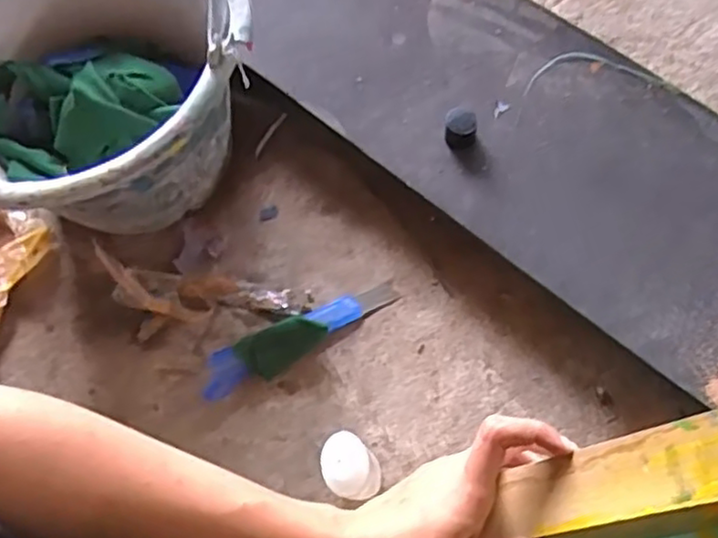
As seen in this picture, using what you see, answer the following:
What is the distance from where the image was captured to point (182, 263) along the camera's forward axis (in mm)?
576

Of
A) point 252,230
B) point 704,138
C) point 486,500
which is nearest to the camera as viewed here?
point 486,500

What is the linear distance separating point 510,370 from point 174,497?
0.28 meters

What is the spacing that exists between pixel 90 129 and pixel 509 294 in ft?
1.16

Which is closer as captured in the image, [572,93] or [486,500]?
[486,500]

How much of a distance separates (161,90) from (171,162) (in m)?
0.08

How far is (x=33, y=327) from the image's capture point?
0.57 m

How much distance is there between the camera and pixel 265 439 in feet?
1.69

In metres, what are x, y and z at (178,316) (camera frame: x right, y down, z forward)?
(-0.143, 0.038, 0.551)

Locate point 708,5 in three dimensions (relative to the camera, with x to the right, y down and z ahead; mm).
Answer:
(337, -255, 635)

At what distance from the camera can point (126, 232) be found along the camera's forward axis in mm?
579

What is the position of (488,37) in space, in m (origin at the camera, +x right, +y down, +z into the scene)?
(0.110, -0.197, 0.573)

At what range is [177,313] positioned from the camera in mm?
551

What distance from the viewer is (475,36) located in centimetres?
57.4

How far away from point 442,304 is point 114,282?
0.27m

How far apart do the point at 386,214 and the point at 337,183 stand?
5.2 cm

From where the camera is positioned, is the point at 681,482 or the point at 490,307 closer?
the point at 681,482

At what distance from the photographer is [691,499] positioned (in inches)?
11.58

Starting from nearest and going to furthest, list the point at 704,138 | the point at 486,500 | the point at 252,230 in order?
the point at 486,500
the point at 704,138
the point at 252,230

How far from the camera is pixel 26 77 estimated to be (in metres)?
0.56

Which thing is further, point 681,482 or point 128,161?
point 128,161

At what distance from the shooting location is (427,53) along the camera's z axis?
1.871 ft

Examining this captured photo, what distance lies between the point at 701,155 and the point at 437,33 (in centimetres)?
23.8
